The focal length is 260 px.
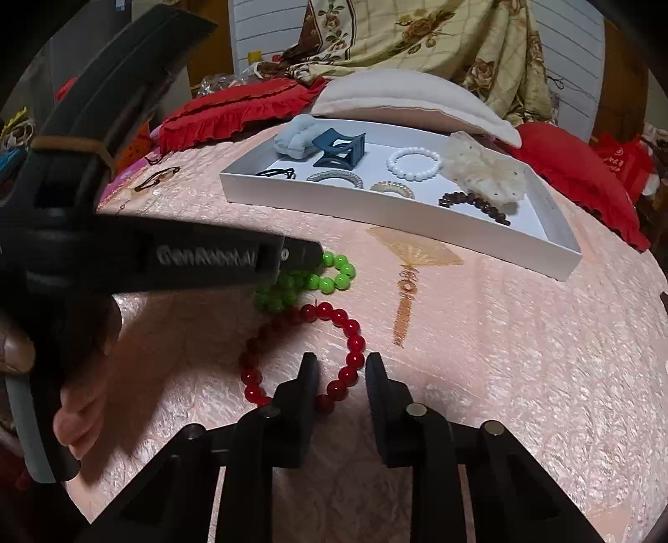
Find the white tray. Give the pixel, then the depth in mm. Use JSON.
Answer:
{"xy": [375, 205], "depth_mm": 181}

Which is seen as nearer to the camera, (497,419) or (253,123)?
(497,419)

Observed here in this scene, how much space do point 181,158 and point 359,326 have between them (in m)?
0.436

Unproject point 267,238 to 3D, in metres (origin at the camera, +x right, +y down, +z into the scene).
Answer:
(-0.022, -0.019, 0.079)

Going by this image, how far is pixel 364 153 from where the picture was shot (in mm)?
282

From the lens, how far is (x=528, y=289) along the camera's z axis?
0.513 feet

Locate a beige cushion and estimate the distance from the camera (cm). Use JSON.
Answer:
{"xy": [417, 100], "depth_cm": 32.3}

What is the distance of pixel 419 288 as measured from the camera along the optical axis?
158mm

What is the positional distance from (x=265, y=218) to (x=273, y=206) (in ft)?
0.057

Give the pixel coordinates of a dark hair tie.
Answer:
(156, 178)

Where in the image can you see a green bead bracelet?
(334, 280)

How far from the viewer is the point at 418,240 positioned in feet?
0.611

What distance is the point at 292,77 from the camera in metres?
0.658

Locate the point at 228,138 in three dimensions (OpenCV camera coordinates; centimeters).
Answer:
(-19.4, -28.4, 36.8)

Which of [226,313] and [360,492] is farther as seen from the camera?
[226,313]

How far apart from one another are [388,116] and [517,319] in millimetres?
402

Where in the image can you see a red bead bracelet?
(323, 311)

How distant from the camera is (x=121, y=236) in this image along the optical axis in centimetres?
3.9

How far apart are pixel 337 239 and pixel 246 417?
142mm

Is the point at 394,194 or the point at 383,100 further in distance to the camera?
the point at 383,100

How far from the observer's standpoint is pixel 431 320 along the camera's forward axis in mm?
143

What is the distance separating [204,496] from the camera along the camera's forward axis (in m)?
0.047
